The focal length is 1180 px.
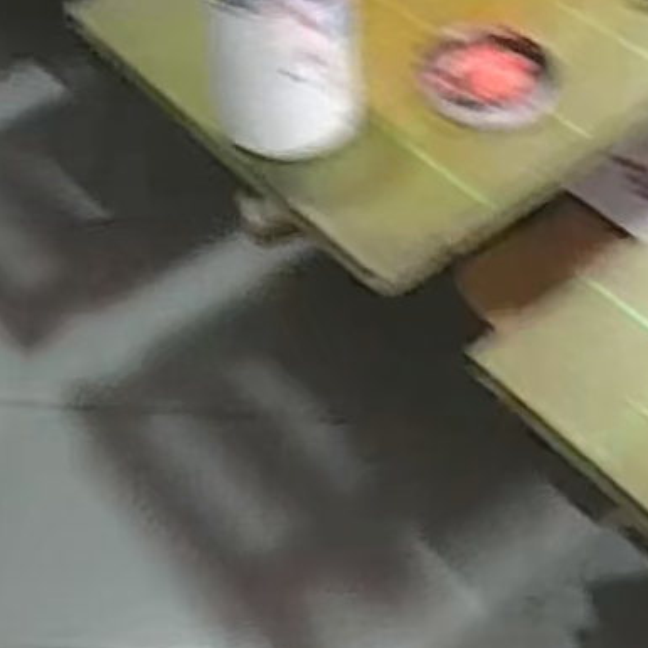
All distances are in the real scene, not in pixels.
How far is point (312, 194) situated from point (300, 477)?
94.5 centimetres

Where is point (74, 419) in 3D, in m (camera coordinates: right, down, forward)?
(-0.375, 0.145, 1.801)

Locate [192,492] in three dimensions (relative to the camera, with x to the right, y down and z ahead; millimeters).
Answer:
(-188, 242, 1704)

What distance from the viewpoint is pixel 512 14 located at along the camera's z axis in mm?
922

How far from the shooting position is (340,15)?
0.76 metres

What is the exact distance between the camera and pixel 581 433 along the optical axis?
2.211 feet

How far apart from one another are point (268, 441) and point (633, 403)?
3.542 ft

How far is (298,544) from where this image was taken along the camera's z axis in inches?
65.06

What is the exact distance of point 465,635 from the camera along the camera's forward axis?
1490 millimetres

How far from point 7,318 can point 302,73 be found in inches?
60.32

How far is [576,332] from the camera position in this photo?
72.6cm

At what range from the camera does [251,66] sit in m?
0.76

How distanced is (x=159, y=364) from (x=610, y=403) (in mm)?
1156

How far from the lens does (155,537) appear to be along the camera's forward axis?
1740 millimetres

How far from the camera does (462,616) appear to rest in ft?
4.98

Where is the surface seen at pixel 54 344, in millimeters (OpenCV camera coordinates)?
(-496, 37, 2209)

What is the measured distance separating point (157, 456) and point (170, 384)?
108mm
